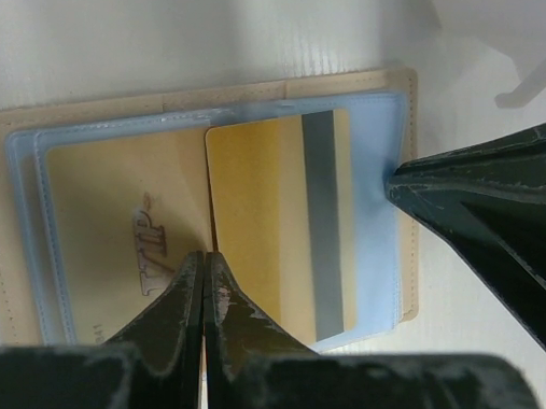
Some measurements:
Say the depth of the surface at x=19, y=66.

Its depth is about 0.120 meters.

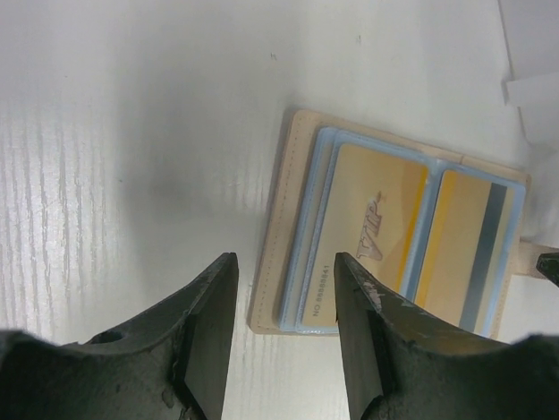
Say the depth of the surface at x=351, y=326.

Its depth is about 0.103 meters.

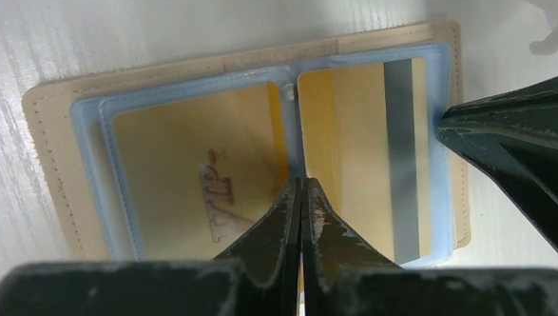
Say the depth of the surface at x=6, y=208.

Its depth is about 0.129 meters.

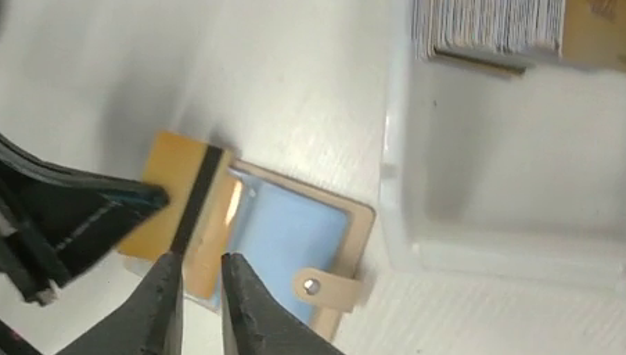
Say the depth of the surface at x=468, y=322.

Its depth is about 0.358 meters.

